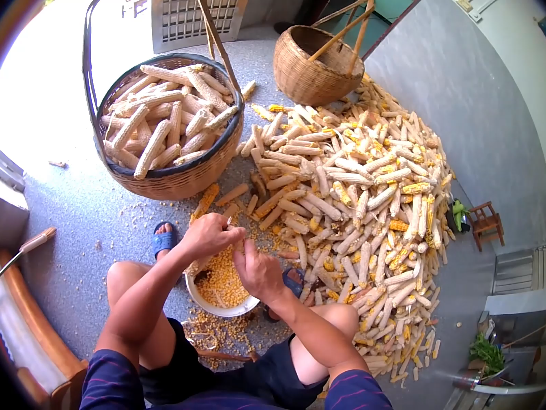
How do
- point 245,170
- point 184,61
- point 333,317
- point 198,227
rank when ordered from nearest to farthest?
point 198,227
point 333,317
point 184,61
point 245,170

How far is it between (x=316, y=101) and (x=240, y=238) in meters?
0.985

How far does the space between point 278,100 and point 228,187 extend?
63.9cm

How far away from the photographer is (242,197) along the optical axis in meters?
0.948

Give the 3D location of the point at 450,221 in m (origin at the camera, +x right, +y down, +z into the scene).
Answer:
(1.587, 0.151, 1.392)

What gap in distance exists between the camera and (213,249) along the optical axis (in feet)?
1.137

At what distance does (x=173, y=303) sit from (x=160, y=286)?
0.544 metres

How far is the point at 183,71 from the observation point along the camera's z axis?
0.596 meters

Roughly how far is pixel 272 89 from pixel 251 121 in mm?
311

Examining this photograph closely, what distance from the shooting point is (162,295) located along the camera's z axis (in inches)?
12.28

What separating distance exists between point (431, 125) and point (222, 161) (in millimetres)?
2032

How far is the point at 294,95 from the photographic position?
1.056 metres

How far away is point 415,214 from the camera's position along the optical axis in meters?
0.731

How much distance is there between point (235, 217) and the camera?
904 millimetres

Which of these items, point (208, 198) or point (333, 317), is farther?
point (208, 198)

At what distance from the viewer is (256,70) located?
3.905ft

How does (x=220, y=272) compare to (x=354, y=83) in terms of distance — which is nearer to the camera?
(x=220, y=272)

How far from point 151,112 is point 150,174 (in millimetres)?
202

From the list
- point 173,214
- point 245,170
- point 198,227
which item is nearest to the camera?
point 198,227

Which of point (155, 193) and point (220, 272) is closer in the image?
point (155, 193)

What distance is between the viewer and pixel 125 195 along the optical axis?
0.786 metres

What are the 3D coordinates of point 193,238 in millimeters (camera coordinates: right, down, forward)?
(-136, 56, 339)

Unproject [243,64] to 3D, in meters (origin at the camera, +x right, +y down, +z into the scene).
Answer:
(-0.216, -0.937, 1.174)
